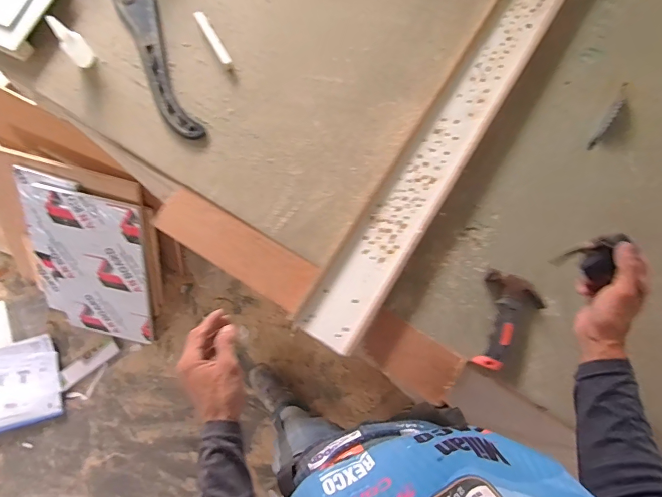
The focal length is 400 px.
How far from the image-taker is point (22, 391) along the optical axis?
51.63 inches

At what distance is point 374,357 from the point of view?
24.95 inches

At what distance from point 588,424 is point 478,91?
1.812 ft

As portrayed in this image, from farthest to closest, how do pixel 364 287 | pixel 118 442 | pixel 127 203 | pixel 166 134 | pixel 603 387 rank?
pixel 118 442
pixel 127 203
pixel 166 134
pixel 364 287
pixel 603 387

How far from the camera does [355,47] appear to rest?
76.3 centimetres

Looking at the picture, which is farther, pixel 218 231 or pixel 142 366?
pixel 142 366

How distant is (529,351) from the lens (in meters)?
0.646

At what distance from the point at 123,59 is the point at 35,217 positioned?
701 millimetres

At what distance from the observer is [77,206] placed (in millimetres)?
1114

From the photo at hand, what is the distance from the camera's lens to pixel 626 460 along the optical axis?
1.431 feet

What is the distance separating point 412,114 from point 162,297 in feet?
3.518

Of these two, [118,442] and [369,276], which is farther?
[118,442]

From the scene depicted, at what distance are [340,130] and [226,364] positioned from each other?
0.457 meters

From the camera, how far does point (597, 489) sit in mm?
440

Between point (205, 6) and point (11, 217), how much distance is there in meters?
0.962

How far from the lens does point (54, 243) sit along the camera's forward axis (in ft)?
3.938

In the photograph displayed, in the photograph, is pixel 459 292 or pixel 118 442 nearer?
pixel 459 292

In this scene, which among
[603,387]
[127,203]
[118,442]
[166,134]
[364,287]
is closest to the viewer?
[603,387]

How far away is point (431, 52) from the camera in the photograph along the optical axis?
2.495ft

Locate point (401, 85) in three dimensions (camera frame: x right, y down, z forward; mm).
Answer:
(130, -301, 752)

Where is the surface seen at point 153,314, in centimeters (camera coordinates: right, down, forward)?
(-61.7, 22.9, 137.0)

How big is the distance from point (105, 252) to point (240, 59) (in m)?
0.756

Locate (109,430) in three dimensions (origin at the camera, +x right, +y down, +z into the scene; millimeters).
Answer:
(-745, 610, 1312)
